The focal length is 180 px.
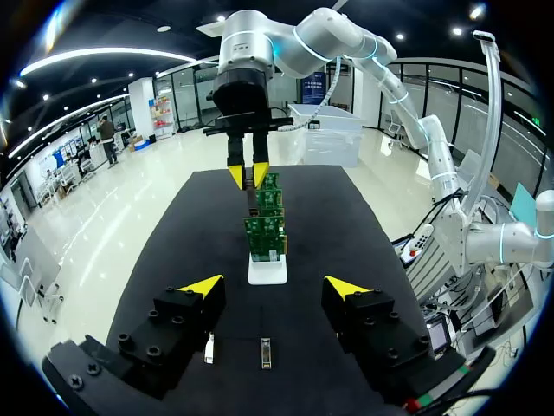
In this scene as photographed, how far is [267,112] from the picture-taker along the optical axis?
0.805 ft

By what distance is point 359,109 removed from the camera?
14.398 feet

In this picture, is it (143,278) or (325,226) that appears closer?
(143,278)

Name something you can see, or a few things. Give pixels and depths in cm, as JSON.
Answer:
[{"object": "stand", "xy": [267, 271], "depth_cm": 36.9}]

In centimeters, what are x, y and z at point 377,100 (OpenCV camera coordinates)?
(299.1, -332.2, 417.8)

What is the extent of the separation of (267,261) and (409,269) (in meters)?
0.720

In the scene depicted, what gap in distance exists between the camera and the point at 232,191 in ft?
2.099

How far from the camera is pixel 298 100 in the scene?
4.442m

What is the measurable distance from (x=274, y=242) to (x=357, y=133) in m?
2.498

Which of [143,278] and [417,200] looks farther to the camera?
[417,200]

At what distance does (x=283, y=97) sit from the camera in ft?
14.810

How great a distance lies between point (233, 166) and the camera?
27.5 cm

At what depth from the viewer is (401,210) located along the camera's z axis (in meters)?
1.736

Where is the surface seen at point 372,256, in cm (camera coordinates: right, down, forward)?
(22.9, 11.0, 39.4)

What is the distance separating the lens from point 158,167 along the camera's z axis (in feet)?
9.572

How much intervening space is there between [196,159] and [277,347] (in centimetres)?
332.3

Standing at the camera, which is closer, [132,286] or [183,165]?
[132,286]

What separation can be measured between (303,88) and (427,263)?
4903 millimetres
